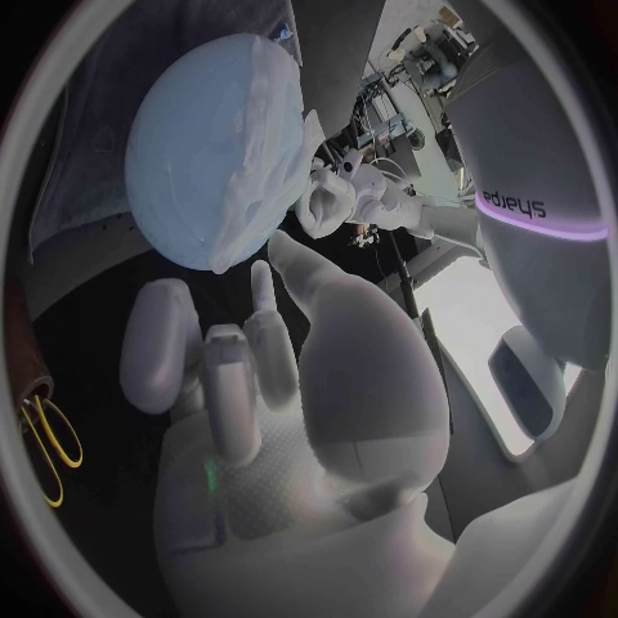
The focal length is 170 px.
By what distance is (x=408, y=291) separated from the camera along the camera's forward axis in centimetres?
65.6

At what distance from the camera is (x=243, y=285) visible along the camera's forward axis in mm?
1117

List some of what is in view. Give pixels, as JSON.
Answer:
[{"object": "white sheet mask", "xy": [277, 174]}, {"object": "pale blue balloon", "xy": [193, 142]}]

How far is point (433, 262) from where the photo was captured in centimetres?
252.4

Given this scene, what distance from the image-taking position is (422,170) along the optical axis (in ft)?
7.01

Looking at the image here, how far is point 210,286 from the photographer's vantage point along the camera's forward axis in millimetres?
848

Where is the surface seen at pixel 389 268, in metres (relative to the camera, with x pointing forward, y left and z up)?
(2.754, -1.479, 0.555)

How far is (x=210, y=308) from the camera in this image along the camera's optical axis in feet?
2.65

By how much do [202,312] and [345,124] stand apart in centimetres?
90.0

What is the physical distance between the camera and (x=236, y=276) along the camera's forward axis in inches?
42.17

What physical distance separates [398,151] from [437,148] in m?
1.96

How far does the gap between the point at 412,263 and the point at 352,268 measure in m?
1.28

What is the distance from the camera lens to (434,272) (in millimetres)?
2385

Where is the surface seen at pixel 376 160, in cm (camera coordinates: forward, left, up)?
(116.9, -60.6, 98.8)
